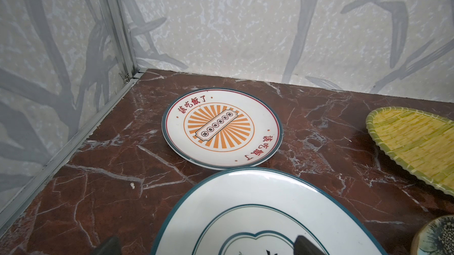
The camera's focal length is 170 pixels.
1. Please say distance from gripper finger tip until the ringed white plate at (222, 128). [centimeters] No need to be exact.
Estimated at 19 centimeters.
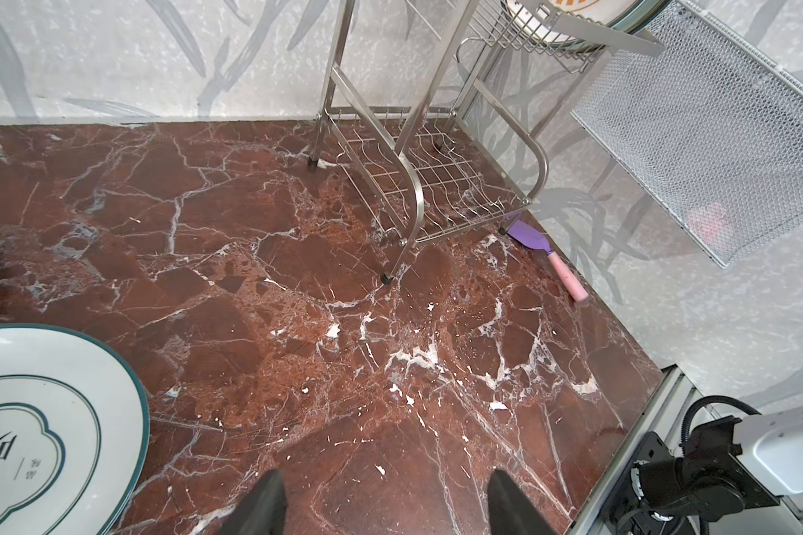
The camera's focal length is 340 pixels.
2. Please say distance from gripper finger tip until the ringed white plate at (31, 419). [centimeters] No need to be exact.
Estimated at 34 centimeters.
